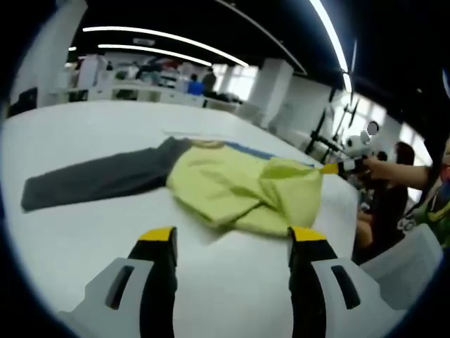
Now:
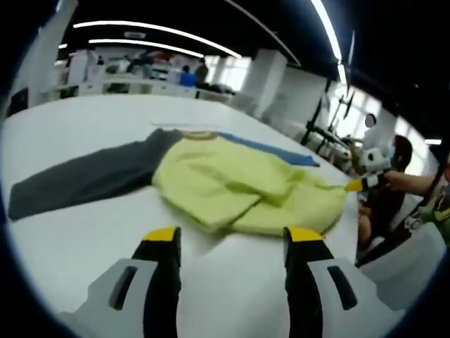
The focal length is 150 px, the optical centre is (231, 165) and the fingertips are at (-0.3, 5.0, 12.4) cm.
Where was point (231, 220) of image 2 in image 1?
[233, 219]
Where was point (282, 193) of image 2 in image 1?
[281, 197]
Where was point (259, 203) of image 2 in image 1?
[259, 205]
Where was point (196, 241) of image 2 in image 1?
[202, 237]
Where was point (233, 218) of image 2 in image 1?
[235, 217]
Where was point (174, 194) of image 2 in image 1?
[185, 195]
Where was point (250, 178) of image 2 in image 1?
[253, 183]
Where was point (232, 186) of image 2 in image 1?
[236, 190]
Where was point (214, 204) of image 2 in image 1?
[219, 205]
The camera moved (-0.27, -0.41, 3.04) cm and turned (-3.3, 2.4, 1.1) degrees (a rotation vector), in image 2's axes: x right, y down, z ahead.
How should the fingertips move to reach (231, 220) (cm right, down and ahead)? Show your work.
Same point in image 1: (233, 219)
Lens distortion: small
Without the rotation = (233, 219) rotated by (3.3, -2.4, -1.1) degrees = (228, 209)
Disparity in y = 209 - 220 = -11 px
Pixels from centre = 209 - 165 = 44 px
Depth = (focal length · move down - pixels from centre · move ahead) / disparity = (150 · (-0.41) - 44 · 3.04) / (-11) = (-61.5 - 133.76) / (-11) = -195.26 / (-11) = 17.8 cm
Right of the camera ≈ 0.0 cm
Down from the camera ≈ 6.9 cm
Offset = (right, down, depth) - fingertips = (0.0, 6.9, 17.8) - (-0.3, 5.0, 12.4) = (0.3, 1.9, 5.4) cm
Between the fingers? no
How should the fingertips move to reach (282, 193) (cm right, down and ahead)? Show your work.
Same point in image 1: (281, 197)
Lens distortion: small
Without the rotation = (281, 197) rotated by (3.3, -2.4, -1.1) degrees = (274, 187)
Disparity in x = 274 - 282 = -8 px, too small to triangulate
Depth ≈ 24.6 cm
Right of the camera ≈ 8.9 cm
Down from the camera ≈ 4.8 cm
Offset = (right, down, depth) - fingertips = (8.9, 4.8, 24.6) - (-0.3, 5.0, 12.4) = (9.2, -0.2, 12.2) cm
Between the fingers? no
